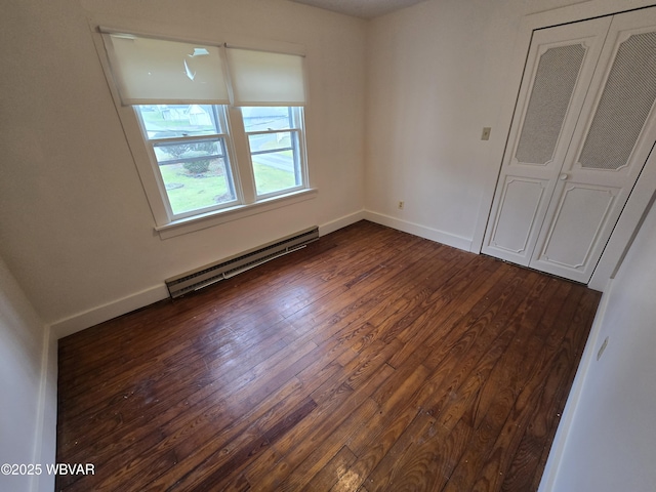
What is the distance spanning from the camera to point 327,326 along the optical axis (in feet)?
6.76

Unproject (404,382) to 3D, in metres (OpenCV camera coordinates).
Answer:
(0.46, 0.82, 1.62)

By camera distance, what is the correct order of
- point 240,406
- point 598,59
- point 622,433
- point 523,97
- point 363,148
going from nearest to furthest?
1. point 622,433
2. point 240,406
3. point 598,59
4. point 523,97
5. point 363,148

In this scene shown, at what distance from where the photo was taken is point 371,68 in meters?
3.21

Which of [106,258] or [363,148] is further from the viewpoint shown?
[363,148]

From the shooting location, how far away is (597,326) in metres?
1.82

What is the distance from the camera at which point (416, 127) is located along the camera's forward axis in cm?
305

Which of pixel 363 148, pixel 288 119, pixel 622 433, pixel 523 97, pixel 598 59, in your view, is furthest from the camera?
pixel 363 148

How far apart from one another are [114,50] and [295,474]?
105 inches

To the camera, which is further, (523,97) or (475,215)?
(475,215)

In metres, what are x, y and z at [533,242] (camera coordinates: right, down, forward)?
(1.96, -0.03, 2.56)

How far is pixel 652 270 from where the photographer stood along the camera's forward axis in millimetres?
1166

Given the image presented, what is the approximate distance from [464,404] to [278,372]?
110 centimetres

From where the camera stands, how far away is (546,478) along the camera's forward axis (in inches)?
45.1

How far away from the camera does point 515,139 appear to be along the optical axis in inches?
94.7

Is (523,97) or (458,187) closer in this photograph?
(523,97)

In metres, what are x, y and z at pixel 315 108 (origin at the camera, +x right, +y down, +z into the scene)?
(-0.14, -1.51, 2.94)

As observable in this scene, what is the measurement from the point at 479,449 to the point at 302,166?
2.80 metres

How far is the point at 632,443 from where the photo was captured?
663 mm

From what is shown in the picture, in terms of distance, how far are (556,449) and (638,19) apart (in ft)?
8.66

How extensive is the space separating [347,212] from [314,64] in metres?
1.80

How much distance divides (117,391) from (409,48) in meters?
3.83

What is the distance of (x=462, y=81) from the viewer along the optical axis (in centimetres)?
257
